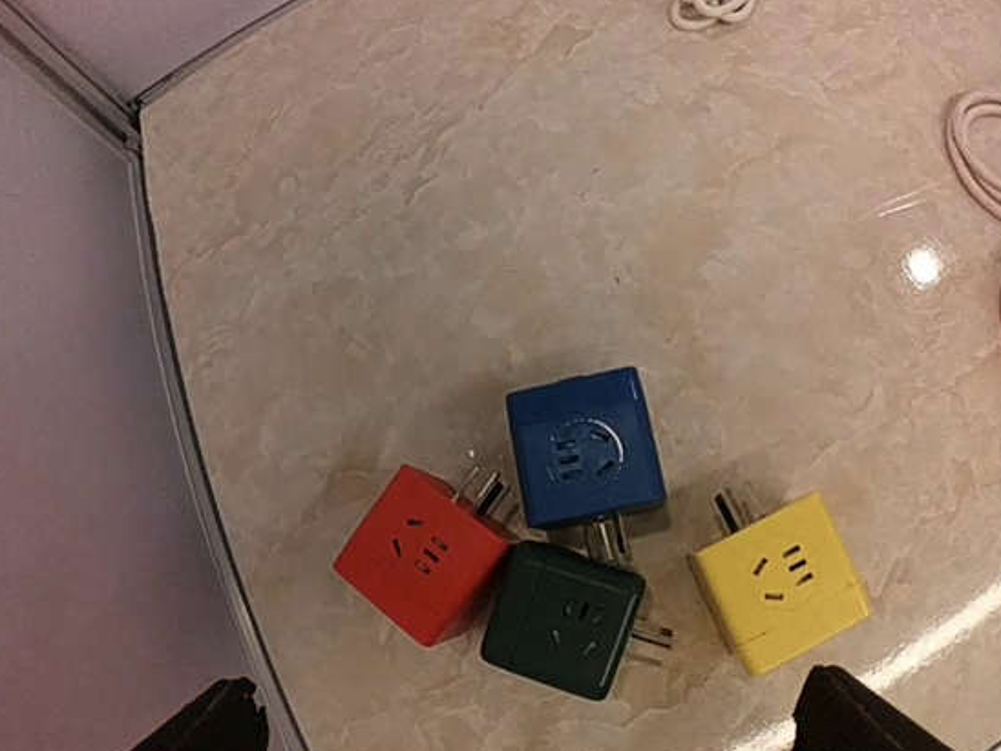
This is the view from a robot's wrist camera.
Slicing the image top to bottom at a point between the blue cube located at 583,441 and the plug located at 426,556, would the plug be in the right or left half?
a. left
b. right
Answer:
a
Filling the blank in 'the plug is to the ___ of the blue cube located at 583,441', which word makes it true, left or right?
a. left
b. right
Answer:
a
